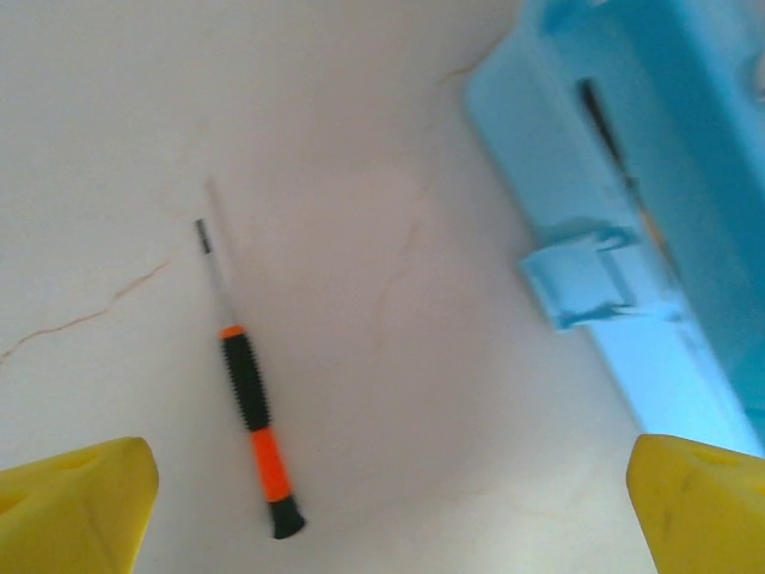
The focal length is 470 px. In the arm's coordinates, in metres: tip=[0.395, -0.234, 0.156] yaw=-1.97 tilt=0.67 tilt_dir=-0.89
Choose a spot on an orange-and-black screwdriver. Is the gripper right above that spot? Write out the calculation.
Orange-and-black screwdriver: pixel (288, 519)
Where the gripper would land: (289, 396)
Gap right in the picture ≈ -0.001 m
Gap up in the picture ≈ -0.052 m
Picture right, in the arm's axes = (cos(yaw), sin(yaw)) = (cos(-1.97), sin(-1.97)) = (-0.389, -0.921)
Picture up, in the arm's axes = (-sin(yaw), cos(yaw)) = (0.921, -0.389)
Move = gap right · picture right + gap up · picture up = -0.001 · (-0.389, -0.921) + (-0.052) · (0.921, -0.389) = (-0.048, 0.021) m
Goal = tip + move = (0.395, -0.234) + (-0.048, 0.021) = (0.347, -0.213) m
Distance to move = √((-0.048)² + 0.021²) = 0.052 m
Lined up (within 0.02 m)? 0.052 ≥ 0.02, so no
